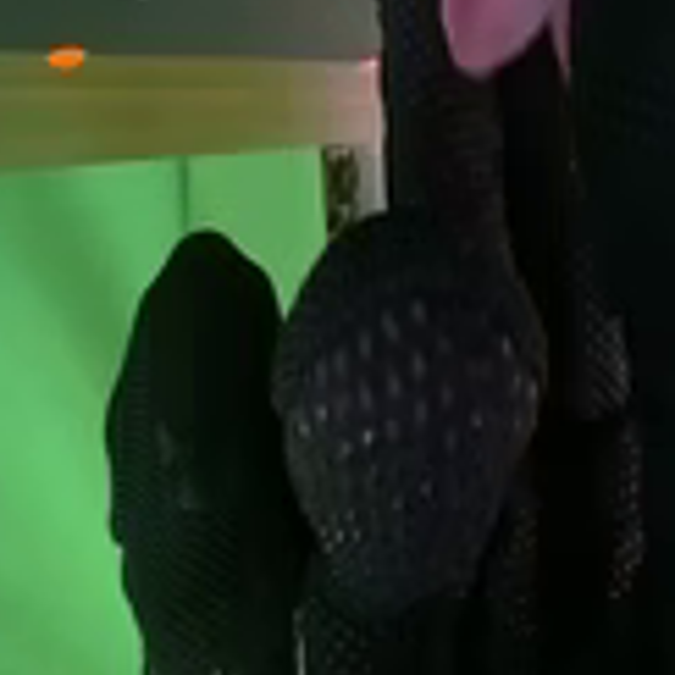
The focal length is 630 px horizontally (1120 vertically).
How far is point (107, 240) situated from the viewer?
1.075m

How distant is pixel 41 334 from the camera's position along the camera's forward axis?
0.996 m

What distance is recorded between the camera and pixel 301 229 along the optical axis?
1274mm

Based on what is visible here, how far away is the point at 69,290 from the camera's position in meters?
1.029

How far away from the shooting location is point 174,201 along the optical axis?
1.166 meters

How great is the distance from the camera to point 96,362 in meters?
1.052

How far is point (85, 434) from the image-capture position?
1034 mm
